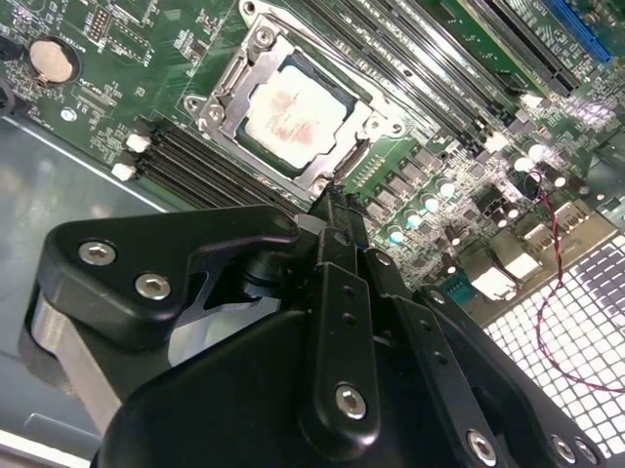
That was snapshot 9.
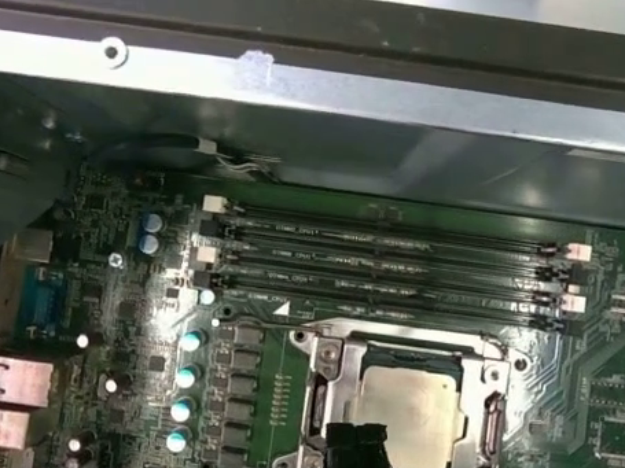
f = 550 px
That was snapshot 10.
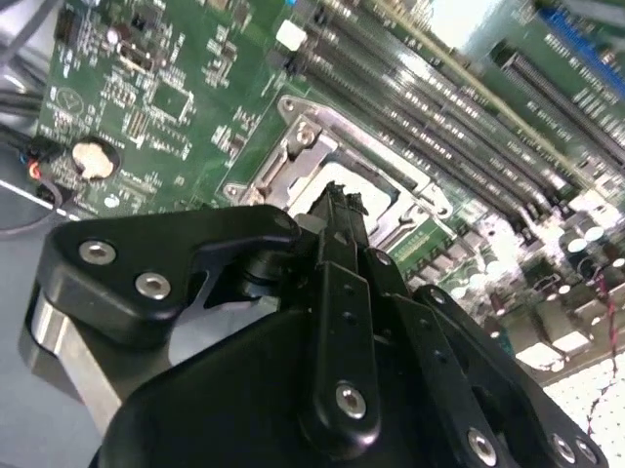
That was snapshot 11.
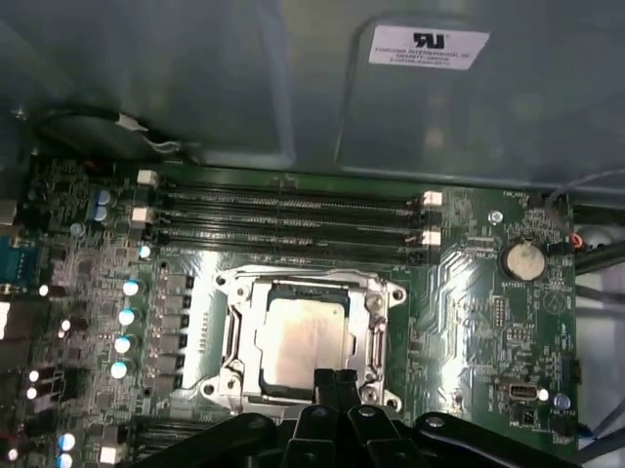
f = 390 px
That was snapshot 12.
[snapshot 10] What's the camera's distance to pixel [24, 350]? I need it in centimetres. 21.1
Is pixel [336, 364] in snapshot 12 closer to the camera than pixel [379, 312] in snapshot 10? Yes
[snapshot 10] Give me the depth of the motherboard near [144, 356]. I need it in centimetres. 23.1
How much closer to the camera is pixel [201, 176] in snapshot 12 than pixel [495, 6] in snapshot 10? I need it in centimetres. 5.1
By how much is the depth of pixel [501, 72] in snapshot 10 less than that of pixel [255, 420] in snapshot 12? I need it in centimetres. 2.3
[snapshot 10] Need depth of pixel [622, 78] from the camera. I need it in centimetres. 8.4
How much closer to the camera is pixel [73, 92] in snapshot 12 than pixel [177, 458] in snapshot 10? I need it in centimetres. 7.7
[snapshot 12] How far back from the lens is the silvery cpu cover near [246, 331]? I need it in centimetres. 19.7
